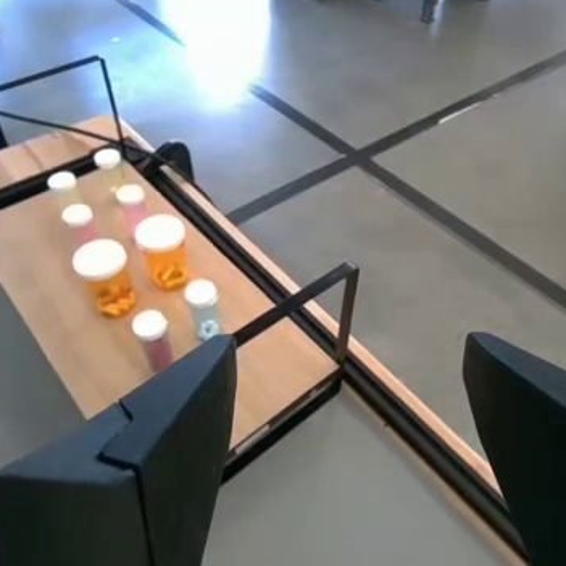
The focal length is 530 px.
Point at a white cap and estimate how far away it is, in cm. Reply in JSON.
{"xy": [99, 258], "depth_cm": 46.1}
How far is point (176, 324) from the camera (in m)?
0.50
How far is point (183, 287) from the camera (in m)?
0.53
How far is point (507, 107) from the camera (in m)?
2.50
